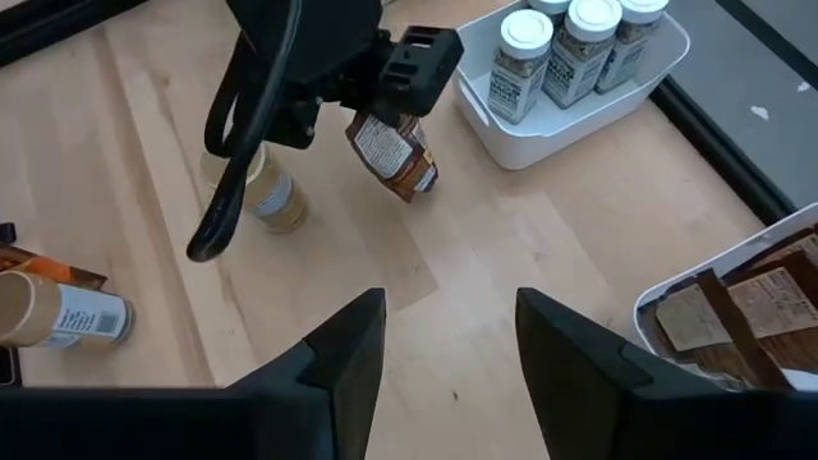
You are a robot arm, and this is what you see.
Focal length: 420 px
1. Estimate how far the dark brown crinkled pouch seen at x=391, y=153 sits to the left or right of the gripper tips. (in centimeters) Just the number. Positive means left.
2.8
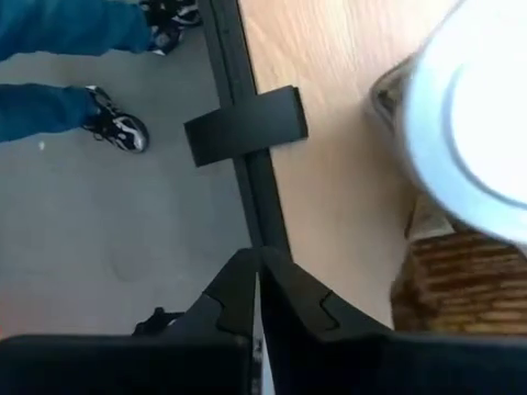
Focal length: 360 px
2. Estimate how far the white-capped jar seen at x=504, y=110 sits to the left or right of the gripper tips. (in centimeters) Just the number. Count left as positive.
-3.0
